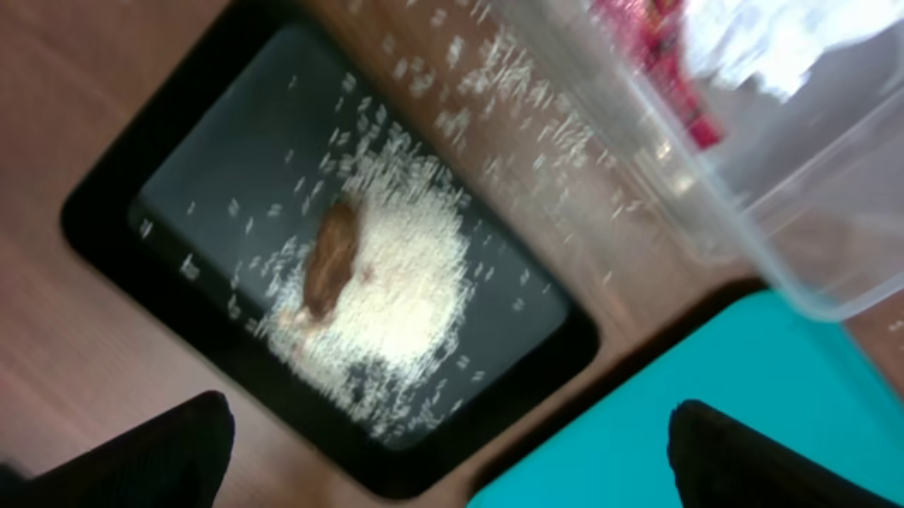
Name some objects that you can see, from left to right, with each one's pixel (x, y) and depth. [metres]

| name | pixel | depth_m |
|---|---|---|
| black tray | [219, 170] | 0.274 |
| brown oblong object | [329, 267] | 0.269 |
| red wrapper | [650, 31] | 0.221 |
| white crumpled plastic | [728, 43] | 0.220 |
| turquoise lid | [801, 383] | 0.321 |
| clear plastic container | [810, 186] | 0.275 |

